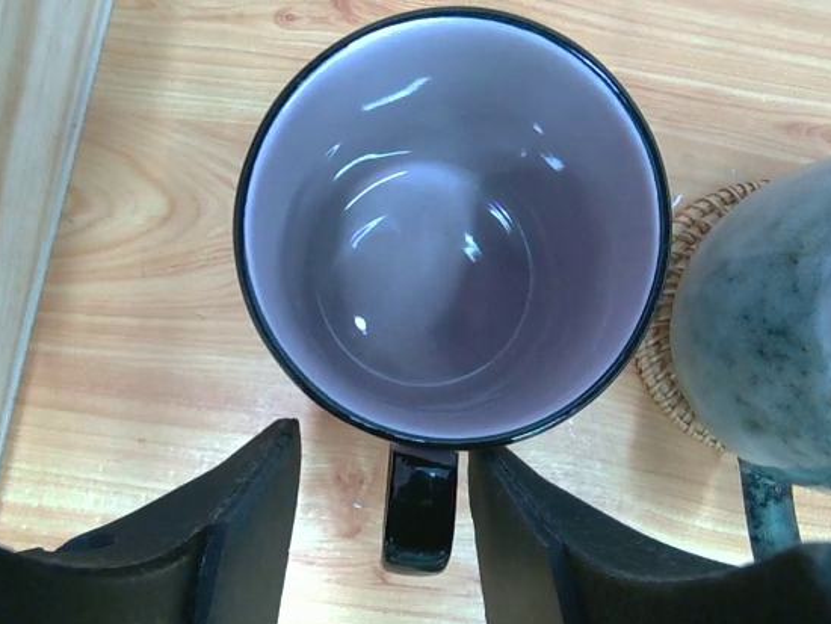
**Question:** Which horizontal direction does the mauve cup take toward the tan woven coaster at (697, 218) in this image, right or left?
A: left
B: right
**Answer:** B

**Question:** To reach the tan woven coaster at (697, 218), which way would the dark handle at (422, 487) need to slide across the image, right or left?
A: left
B: right
**Answer:** B

**Question:** Would the gripper, opening to 200 mm, be wide enough for the mauve cup?
A: No
B: Yes
**Answer:** B

**Question:** As the frame is displayed, does the dark handle sit down or up from the mauve cup?
A: up
B: down
**Answer:** B

**Question:** Would getting the dark handle to the tan woven coaster at (697, 218) involve moving it closer to the camera or farther from the camera?
A: closer
B: farther
**Answer:** B

**Question:** The tan woven coaster at (697, 218) stays where it is. Does the dark handle need to move up or down in the image to get there?
A: up
B: down
**Answer:** A

